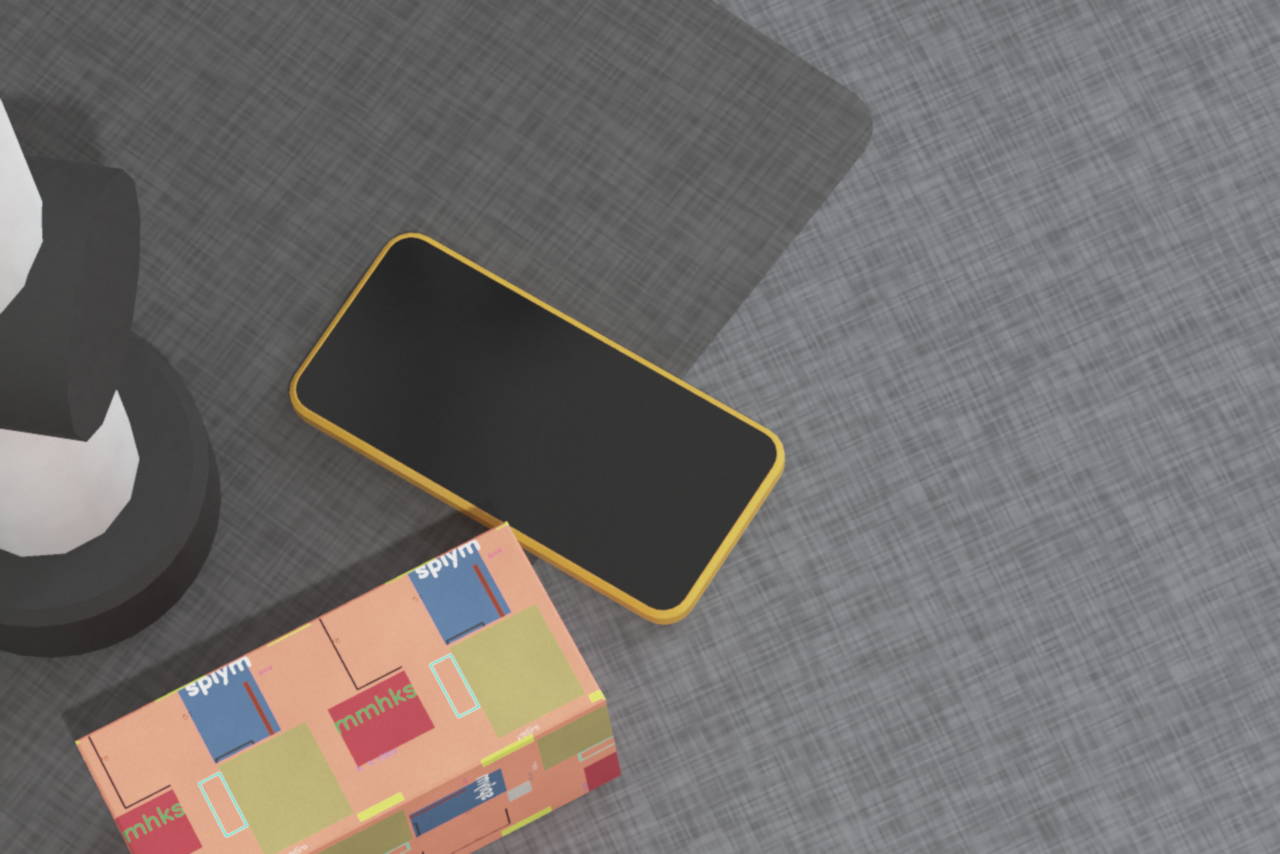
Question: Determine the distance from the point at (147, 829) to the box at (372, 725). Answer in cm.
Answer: 7cm

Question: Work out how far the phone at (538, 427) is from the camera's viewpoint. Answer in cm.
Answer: 165cm

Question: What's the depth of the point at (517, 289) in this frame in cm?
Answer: 167cm

